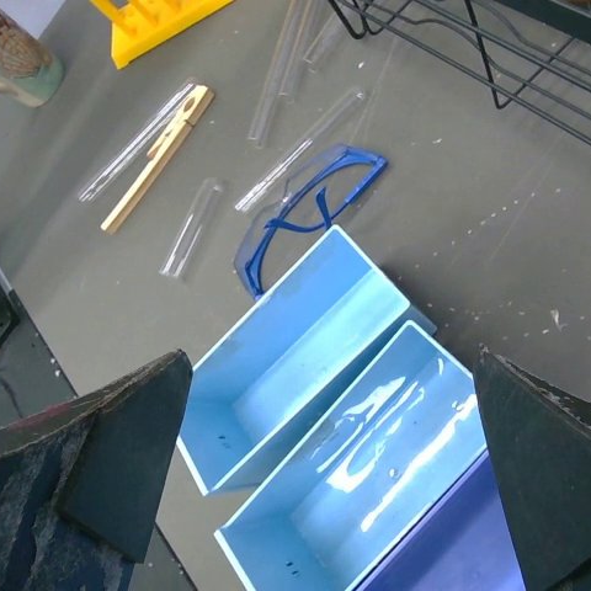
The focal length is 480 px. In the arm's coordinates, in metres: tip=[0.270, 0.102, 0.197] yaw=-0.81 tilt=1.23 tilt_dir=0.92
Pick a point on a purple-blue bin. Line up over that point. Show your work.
Purple-blue bin: at (457, 548)
Where the gripper would land: (446, 416)
Error right in the picture ≈ 0.000 m
Error up in the picture ≈ -0.078 m
Picture right, in the arm's axes = (cos(yaw), sin(yaw)) = (cos(-0.81), sin(-0.81)) = (0.689, -0.724)
Picture up, in the arm's axes = (-sin(yaw), cos(yaw)) = (0.724, 0.689)
Move = error right × picture right + error up × picture up = 0.000 × (0.689, -0.724) + (-0.078) × (0.724, 0.689) = (-0.056, -0.054) m
New position = tip + move = (0.270, 0.102) + (-0.056, -0.054) = (0.214, 0.048) m
Length of the move = √((-0.056)² + (-0.054)²) = 0.078 m
Lined up before moving (within 0.02 m)? 0.078 ≥ 0.02, so no
